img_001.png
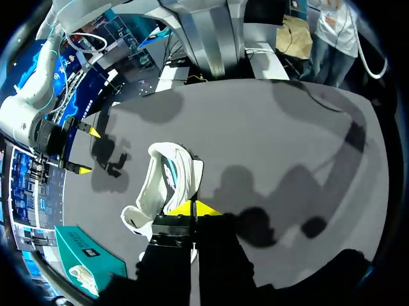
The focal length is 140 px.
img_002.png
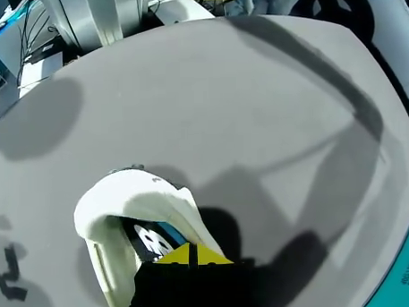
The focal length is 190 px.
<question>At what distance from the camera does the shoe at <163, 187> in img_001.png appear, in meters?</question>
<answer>Around 0.274 metres</answer>
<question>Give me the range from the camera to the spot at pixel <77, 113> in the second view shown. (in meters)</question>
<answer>Around 0.205 metres</answer>
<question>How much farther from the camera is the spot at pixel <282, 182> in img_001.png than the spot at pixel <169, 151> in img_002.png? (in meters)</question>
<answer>0.048 metres</answer>
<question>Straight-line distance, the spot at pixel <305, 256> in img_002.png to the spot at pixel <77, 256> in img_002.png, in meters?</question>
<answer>Around 0.270 metres</answer>
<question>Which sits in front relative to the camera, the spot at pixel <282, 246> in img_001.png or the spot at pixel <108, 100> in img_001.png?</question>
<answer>The spot at pixel <282, 246> in img_001.png</answer>
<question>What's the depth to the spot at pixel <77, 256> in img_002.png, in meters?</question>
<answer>Around 0.151 metres</answer>
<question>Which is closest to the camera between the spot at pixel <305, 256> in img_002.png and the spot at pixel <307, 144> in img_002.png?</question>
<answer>The spot at pixel <305, 256> in img_002.png</answer>
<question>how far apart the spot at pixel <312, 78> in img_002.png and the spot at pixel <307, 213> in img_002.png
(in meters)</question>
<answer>Around 0.234 metres</answer>
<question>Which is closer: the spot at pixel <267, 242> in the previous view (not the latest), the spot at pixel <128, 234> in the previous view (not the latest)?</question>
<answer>The spot at pixel <267, 242> in the previous view (not the latest)</answer>
